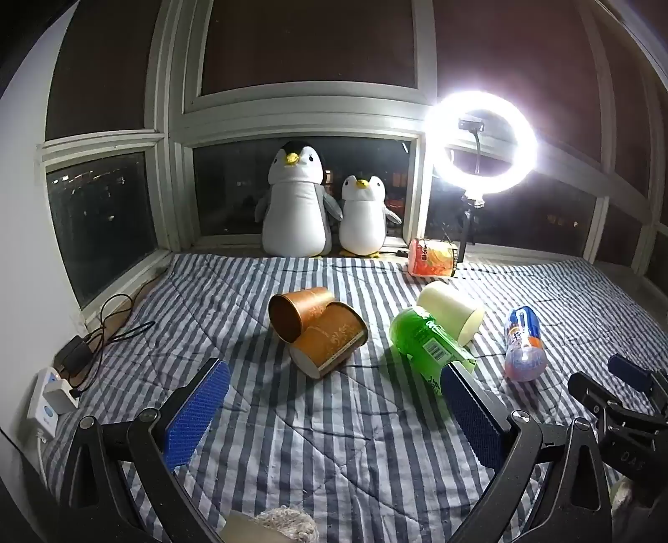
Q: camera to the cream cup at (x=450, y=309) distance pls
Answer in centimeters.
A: 35 cm.
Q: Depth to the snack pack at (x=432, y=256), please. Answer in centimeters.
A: 51 cm.
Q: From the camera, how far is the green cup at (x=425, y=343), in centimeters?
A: 30 cm.
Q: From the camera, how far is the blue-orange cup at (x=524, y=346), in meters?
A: 0.28 m.
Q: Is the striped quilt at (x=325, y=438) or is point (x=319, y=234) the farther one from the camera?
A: Point (x=319, y=234).
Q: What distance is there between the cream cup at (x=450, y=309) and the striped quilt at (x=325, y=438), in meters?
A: 0.25 m.
